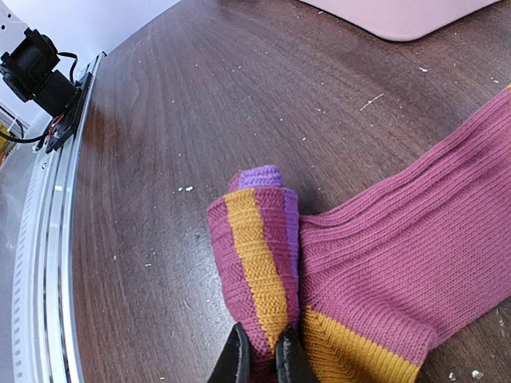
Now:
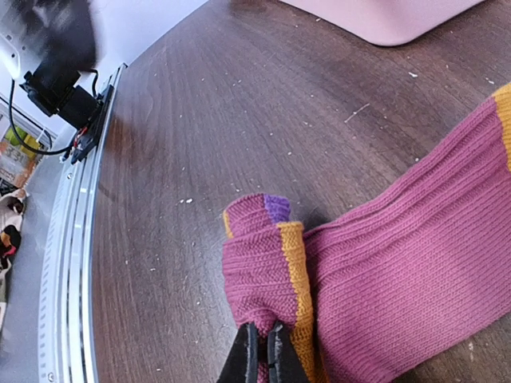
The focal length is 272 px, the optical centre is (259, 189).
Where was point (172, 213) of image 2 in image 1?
[169, 202]
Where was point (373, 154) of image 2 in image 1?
[392, 141]
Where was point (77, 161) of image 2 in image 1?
[53, 150]
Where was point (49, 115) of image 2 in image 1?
[25, 100]
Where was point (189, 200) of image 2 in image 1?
[189, 188]
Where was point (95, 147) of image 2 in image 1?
[72, 135]
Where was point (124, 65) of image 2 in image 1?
[103, 53]
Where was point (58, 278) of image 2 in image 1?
[33, 277]
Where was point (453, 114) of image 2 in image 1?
[464, 108]
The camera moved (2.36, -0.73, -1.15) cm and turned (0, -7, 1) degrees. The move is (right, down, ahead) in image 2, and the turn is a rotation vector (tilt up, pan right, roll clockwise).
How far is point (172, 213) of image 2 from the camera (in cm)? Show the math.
Same point in image 1: (169, 202)
Lens distortion: small
With the camera's turn undone = (169, 202) rotated by (0, 7, -1) degrees = (205, 203)
Parallax in x = 205 − 172 = 33 px
Pixels from centre = 205 − 259 = -54 px
Depth = (focal length × move right − pixels from centre × move ahead) / parallax = (272 × 2.36 − (-54) × (-1.15)) / 33 = (641.92 − 62.1) / 33 = 579.82 / 33 = 17.6 cm
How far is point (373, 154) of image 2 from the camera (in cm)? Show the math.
Same point in image 1: (392, 141)
Lens distortion: too large to triangulate
Depth by eye ≈ 12.3 cm
